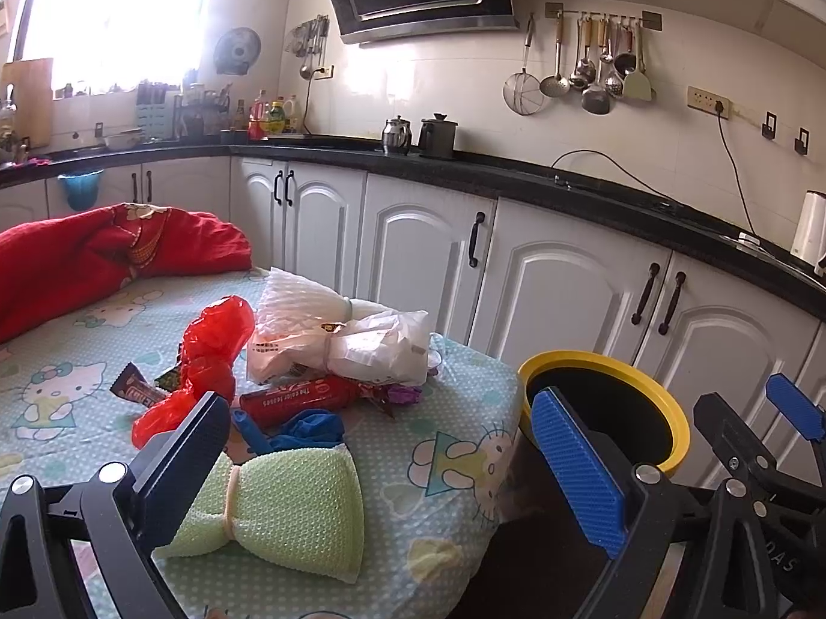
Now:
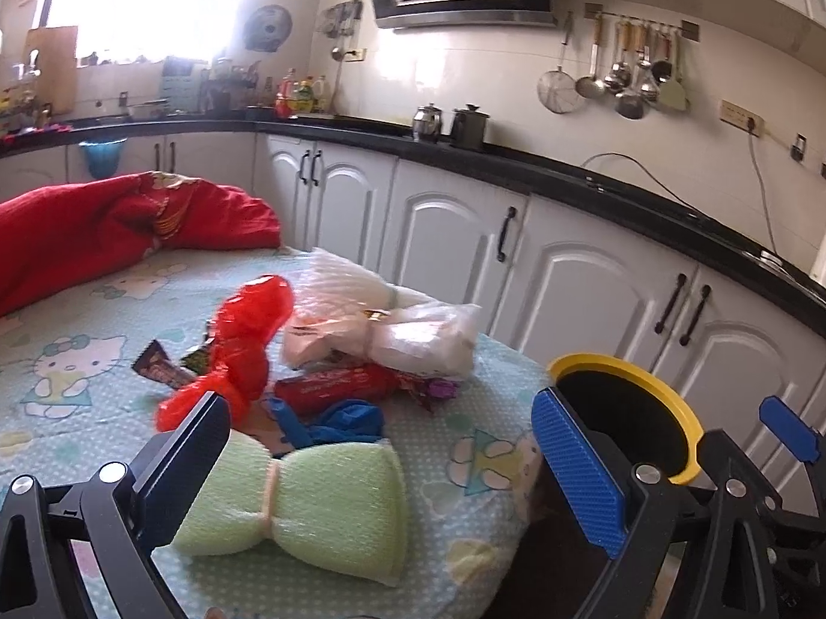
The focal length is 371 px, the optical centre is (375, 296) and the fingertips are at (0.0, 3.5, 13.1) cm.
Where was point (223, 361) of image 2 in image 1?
[190, 379]
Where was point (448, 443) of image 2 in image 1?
[410, 447]
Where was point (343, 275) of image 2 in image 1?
[299, 292]
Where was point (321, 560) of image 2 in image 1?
[279, 558]
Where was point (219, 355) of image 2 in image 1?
[187, 374]
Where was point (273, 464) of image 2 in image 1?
[233, 470]
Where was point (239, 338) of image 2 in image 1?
[204, 358]
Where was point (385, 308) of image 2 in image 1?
[341, 320]
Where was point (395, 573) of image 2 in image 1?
[353, 570]
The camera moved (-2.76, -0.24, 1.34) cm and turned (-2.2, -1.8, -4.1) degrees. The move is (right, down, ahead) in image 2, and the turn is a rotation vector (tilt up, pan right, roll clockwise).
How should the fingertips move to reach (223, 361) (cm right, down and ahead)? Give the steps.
Match in image 1: (190, 379)
Lens distortion: too large to triangulate
Estimated depth ≈ 23.9 cm
Right of the camera ≈ -10.5 cm
Down from the camera ≈ 4.5 cm
From the fingertips = (right, down, depth) − fingertips = (-10.5, 4.5, 23.9) − (0.0, 3.5, 13.1) = (-10.5, 1.0, 10.8) cm
Between the fingers? no
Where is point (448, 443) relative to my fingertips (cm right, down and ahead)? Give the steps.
Match in image 1: (410, 447)
Lens distortion: too large to triangulate
Estimated depth ≈ 26.2 cm
Right of the camera ≈ 5.5 cm
Down from the camera ≈ 11.2 cm
From the fingertips = (right, down, depth) − fingertips = (5.5, 11.2, 26.2) − (0.0, 3.5, 13.1) = (5.5, 7.7, 13.1) cm
Between the fingers? no
